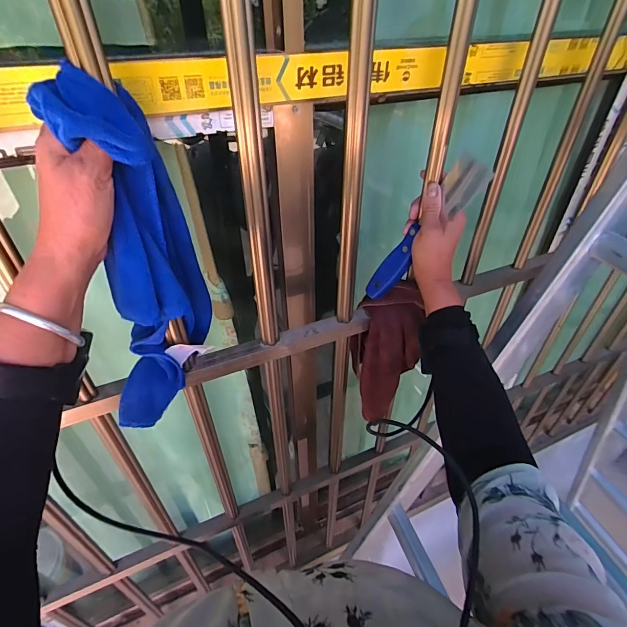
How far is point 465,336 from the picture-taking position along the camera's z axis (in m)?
0.434

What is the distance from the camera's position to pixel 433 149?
0.443 m

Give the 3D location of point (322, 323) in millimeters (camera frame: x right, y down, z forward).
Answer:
(13, 14, 543)

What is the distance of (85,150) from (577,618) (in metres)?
0.459

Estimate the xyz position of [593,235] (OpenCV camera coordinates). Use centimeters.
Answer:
(31.0, -8.6, 41.4)

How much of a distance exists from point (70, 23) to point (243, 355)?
1.168 feet

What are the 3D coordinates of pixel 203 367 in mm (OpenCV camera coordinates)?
(-142, 70, 483)

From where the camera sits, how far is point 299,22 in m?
0.360

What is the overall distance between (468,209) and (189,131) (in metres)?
0.400

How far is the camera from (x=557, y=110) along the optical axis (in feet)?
2.191

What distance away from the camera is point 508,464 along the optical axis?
0.380 meters

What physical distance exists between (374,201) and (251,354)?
426mm

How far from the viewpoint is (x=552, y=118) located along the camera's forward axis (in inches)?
26.79

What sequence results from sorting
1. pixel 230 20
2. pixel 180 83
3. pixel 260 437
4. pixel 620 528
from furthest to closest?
pixel 620 528
pixel 260 437
pixel 180 83
pixel 230 20

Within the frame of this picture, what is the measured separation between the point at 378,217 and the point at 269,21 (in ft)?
1.384

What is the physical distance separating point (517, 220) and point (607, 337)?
619 mm

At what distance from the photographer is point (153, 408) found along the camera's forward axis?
433 mm

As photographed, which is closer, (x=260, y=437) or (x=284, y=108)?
(x=284, y=108)

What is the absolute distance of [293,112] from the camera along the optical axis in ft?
1.367

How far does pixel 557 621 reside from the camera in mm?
241

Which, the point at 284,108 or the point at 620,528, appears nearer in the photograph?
the point at 284,108

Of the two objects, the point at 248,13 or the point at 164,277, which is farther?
the point at 164,277

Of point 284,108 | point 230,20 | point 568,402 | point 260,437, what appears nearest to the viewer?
point 230,20
